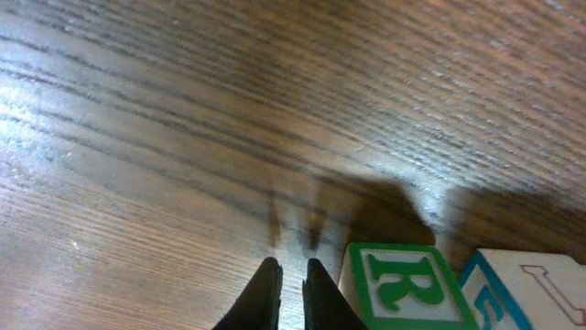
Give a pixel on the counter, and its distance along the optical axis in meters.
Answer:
[183, 137], 0.079 meters

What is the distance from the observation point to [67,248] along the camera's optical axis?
10.1cm

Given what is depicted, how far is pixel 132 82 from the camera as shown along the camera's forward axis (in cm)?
7.2

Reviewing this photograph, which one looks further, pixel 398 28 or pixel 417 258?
pixel 417 258

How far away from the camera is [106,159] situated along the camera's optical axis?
0.083 m

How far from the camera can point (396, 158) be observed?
80mm

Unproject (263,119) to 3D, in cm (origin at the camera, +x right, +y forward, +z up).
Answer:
(-0.7, 7.6, 1.1)

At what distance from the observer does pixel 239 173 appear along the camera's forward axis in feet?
0.276

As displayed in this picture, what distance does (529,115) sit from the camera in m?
0.074

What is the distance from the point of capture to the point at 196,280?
0.356 feet

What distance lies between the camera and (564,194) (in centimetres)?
8.5

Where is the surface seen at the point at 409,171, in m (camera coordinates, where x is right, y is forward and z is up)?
(0.033, 0.083, -0.002)

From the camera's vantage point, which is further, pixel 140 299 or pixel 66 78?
pixel 140 299

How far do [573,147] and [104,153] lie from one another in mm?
126

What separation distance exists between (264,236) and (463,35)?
0.076 m

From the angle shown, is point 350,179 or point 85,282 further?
point 85,282

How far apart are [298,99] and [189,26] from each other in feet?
0.095
